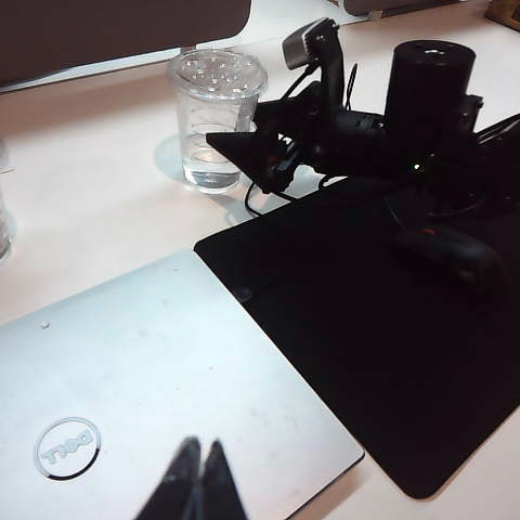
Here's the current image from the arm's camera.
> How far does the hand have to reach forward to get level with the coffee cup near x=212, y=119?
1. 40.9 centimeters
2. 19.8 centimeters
1. 40.9 centimeters
